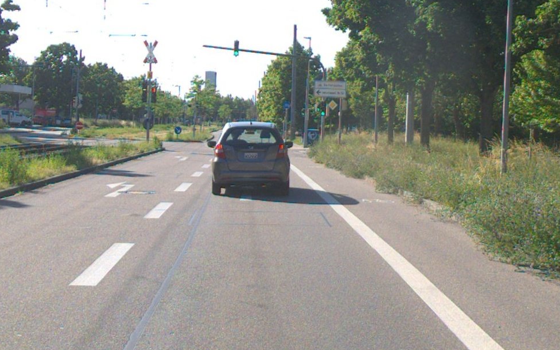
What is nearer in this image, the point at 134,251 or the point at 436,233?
the point at 134,251

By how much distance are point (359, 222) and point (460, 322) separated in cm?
713

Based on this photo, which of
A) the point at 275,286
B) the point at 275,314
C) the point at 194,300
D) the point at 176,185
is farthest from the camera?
the point at 176,185

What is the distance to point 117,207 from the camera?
53.9 feet

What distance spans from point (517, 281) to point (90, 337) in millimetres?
4532

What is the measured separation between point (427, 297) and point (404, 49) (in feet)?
88.6

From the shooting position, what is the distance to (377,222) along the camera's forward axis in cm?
1461

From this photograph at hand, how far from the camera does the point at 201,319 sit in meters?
7.27

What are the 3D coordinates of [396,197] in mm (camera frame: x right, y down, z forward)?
(2456, 452, 19700)

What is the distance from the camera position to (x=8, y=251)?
10.6 m

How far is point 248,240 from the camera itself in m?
12.1

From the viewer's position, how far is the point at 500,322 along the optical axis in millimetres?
7395

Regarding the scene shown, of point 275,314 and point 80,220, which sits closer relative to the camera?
point 275,314

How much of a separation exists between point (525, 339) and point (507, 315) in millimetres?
968

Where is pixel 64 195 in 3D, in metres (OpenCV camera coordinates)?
(-4.28, 0.39, 18.46)

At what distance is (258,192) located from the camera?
68.0ft

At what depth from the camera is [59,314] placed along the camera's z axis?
7368 mm

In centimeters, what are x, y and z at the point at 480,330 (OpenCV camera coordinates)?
(151, 111, 707)

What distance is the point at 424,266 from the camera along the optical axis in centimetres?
1018

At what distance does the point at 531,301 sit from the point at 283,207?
29.1 ft

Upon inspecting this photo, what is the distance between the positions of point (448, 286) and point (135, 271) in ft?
10.4

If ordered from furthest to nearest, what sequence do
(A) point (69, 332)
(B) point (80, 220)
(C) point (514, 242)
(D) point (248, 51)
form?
(D) point (248, 51)
(B) point (80, 220)
(C) point (514, 242)
(A) point (69, 332)

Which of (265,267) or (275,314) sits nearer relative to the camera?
(275,314)
